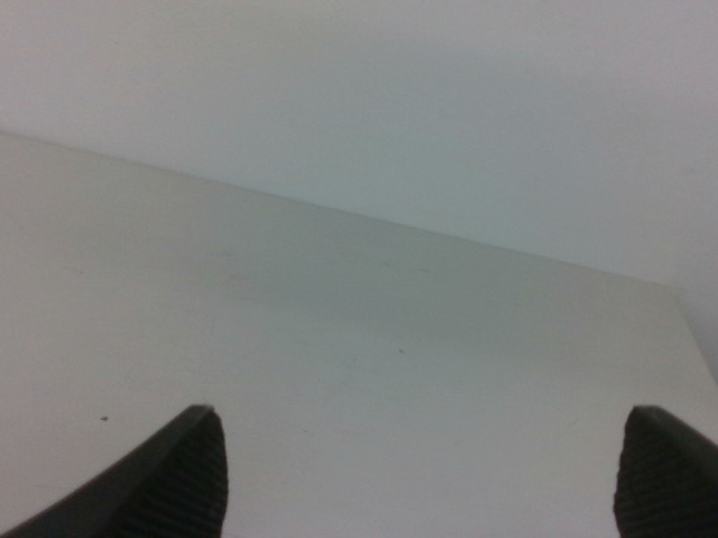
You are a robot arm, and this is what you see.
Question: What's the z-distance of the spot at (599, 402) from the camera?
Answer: around 17.4 in

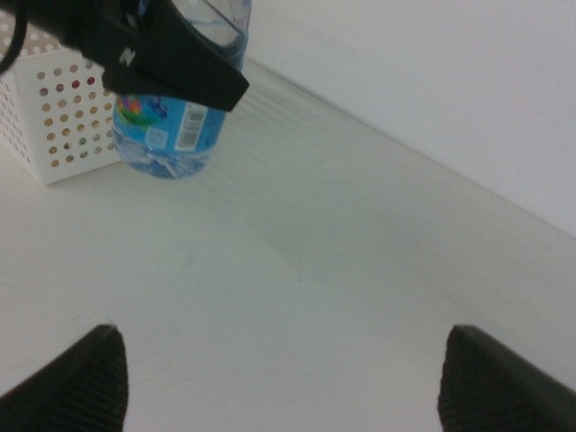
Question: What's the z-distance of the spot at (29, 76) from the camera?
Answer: around 18.4 in

